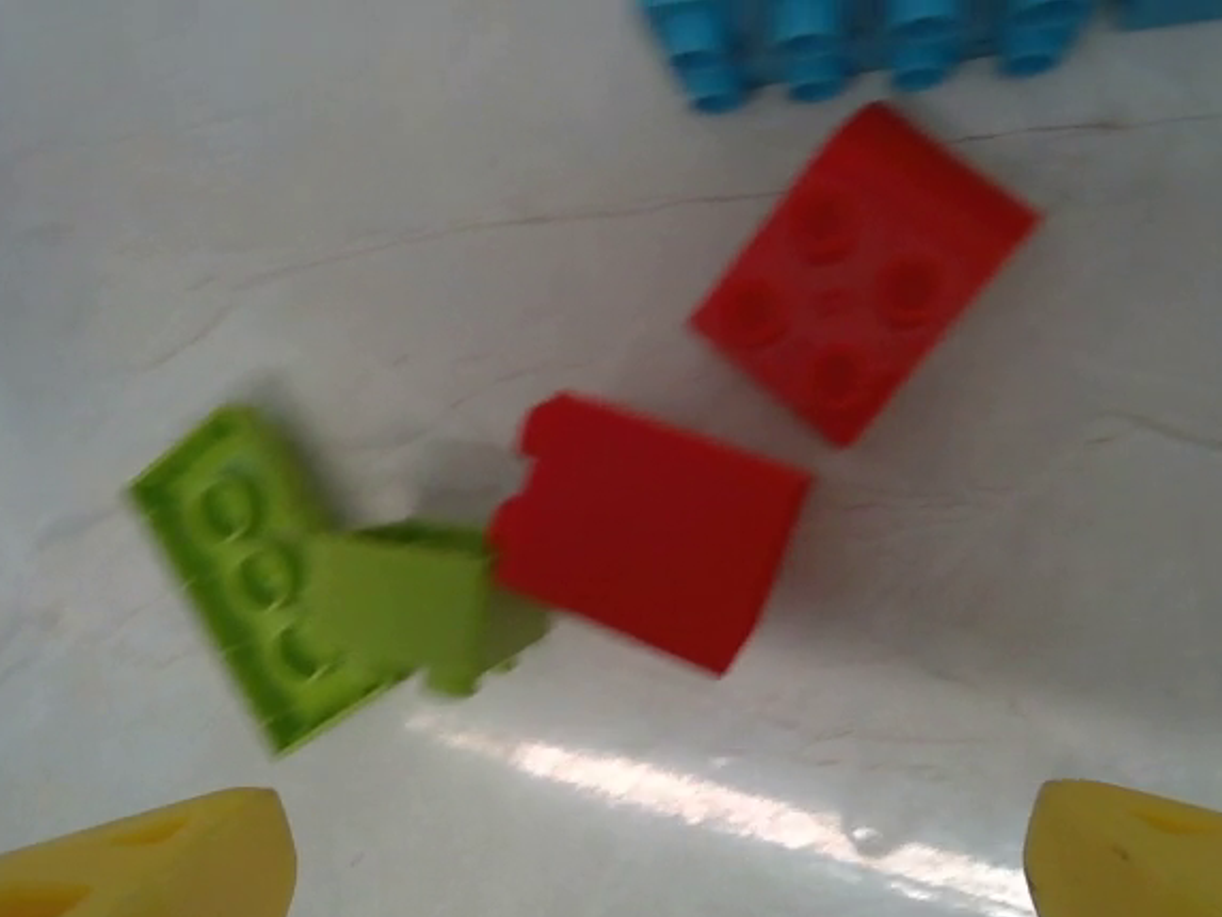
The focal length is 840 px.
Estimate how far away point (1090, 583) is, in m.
0.14
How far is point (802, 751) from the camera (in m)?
0.15
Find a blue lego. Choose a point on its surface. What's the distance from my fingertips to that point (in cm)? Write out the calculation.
Where the fingertips would meet: at (656, 828), depth: about 9.3 cm
Blue lego: at (730, 45), depth: about 12.5 cm
Ahead = object depth - fingertip depth = 12.5 - 9.3 = 3.2 cm
Right of the fingertips: about 1.2 cm
Down from the fingertips: about -10.5 cm
Distance = sqrt(ahead^2 + right^2 + down^2) = sqrt(3.2^2 + 1.2^2 + (-10.5)^2) = 11.0 cm
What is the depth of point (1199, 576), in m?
0.13
